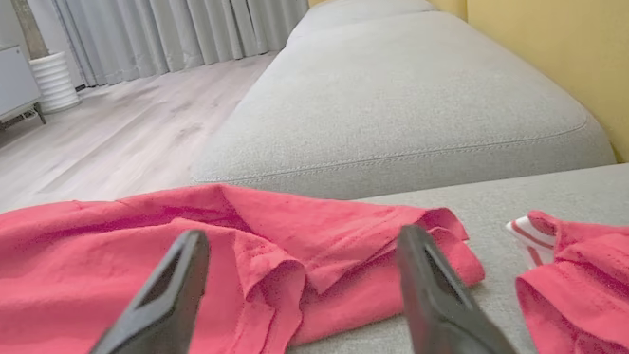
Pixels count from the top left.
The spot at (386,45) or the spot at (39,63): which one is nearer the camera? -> the spot at (386,45)
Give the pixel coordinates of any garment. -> (68,291)
